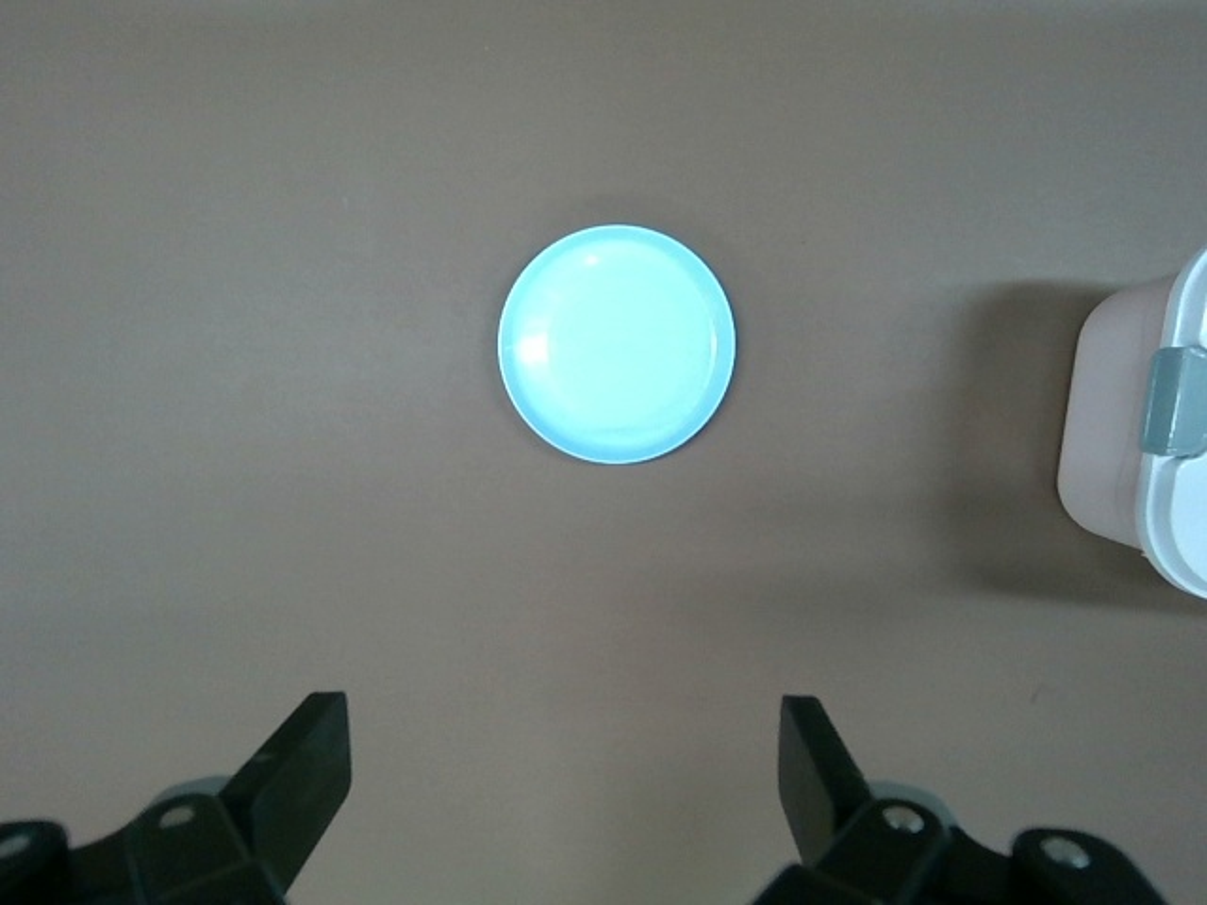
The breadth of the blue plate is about 7.2 inches.
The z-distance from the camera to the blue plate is 23.1 inches.
